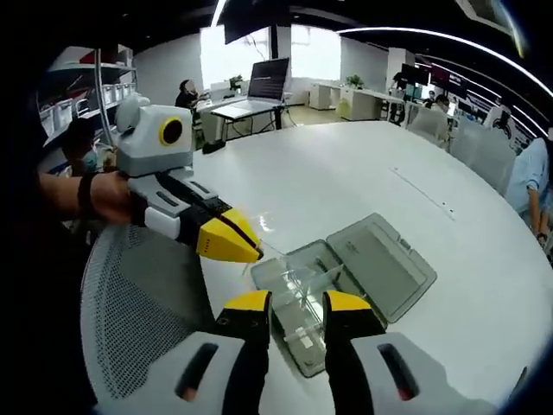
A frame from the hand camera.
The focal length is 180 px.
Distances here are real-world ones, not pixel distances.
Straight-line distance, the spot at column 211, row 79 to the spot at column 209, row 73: 14.3 centimetres.
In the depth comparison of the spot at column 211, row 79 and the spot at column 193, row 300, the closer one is the spot at column 193, row 300.
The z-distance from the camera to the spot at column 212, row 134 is 212.1 centimetres.
